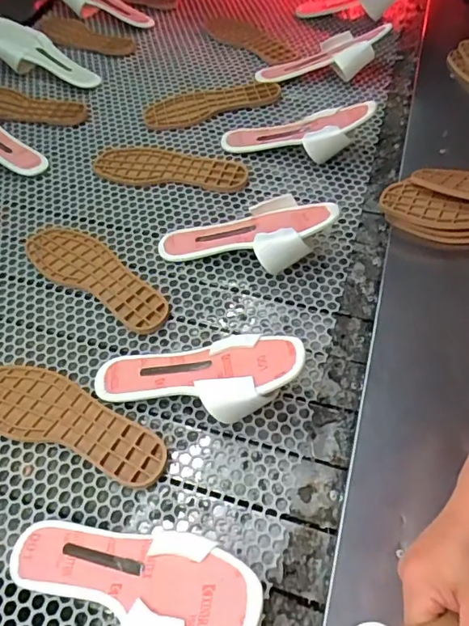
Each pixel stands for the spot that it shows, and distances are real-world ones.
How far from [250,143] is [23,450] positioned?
58.2 cm

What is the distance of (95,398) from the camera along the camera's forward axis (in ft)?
1.91

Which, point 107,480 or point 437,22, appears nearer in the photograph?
point 107,480

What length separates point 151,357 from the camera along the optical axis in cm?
60.1

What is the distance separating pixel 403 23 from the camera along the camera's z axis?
1051mm

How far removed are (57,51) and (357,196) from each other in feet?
2.27

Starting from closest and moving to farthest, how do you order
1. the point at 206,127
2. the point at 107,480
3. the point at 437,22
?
the point at 107,480 → the point at 206,127 → the point at 437,22

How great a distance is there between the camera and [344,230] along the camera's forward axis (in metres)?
0.72

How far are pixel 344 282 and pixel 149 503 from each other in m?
0.37

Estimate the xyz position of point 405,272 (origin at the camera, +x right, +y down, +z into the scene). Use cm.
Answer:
(23.6, -5.6, 67.3)

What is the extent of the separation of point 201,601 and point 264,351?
0.811 feet

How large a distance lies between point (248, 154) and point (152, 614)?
669mm

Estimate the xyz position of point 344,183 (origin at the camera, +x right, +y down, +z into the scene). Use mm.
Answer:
(174, -206, 775)

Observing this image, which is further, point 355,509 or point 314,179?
point 314,179

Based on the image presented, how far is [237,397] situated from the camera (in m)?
0.51

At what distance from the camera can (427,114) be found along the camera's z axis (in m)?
0.82

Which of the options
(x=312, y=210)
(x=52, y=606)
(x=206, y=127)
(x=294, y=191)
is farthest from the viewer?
(x=206, y=127)

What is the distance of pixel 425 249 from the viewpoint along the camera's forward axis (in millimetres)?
685

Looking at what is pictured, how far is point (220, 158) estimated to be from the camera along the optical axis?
2.685 ft

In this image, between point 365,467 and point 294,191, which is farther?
point 294,191

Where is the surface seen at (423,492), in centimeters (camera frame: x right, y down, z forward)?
(18.8, 17.9, 48.7)

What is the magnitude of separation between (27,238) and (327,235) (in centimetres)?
44.7

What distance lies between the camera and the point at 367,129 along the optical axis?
0.83 m
